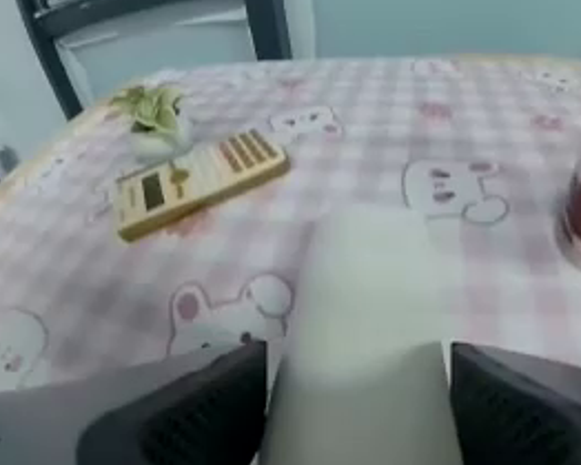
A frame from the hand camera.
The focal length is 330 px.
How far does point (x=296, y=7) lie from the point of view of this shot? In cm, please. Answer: 78.8 centimeters
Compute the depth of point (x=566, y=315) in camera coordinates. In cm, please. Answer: 14.5 centimeters
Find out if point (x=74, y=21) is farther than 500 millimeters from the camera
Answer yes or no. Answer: yes
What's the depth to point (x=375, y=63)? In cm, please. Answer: 43.7 centimeters
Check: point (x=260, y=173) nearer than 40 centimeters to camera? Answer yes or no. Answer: yes
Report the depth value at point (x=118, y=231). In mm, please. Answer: 269 millimeters
